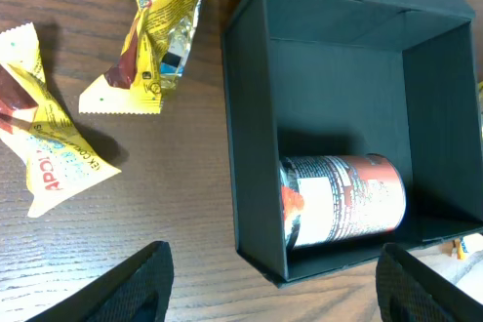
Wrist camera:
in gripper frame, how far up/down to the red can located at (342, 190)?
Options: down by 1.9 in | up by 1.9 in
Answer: down by 1.9 in
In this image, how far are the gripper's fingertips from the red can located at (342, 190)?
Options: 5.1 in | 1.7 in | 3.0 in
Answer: 5.1 in
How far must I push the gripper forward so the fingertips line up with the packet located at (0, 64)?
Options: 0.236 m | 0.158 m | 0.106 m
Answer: 0.106 m
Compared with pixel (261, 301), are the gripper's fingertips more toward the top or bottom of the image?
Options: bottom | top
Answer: top
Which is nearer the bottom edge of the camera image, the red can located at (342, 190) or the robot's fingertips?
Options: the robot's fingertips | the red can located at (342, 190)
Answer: the robot's fingertips
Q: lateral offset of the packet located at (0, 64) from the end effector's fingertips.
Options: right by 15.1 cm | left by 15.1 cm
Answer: left by 15.1 cm
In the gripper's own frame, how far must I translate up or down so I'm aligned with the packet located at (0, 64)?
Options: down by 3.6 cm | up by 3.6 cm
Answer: up by 3.6 cm
